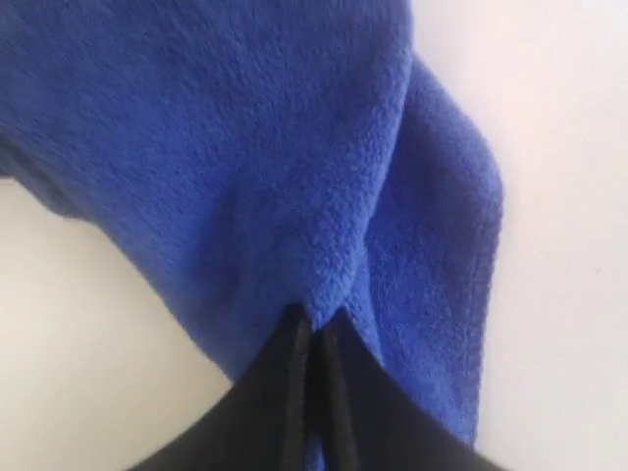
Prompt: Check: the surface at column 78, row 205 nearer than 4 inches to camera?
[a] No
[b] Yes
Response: [a]

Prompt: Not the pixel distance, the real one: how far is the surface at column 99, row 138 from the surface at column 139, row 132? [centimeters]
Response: 1.1 centimeters

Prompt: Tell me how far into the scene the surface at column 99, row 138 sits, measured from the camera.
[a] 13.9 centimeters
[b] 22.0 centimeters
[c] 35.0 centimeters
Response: [a]

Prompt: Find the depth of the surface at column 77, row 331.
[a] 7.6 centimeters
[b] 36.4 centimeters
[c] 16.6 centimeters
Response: [c]

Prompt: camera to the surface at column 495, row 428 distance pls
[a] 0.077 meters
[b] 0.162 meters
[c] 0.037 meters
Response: [b]

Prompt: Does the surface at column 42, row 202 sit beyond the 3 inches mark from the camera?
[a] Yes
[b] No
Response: [a]

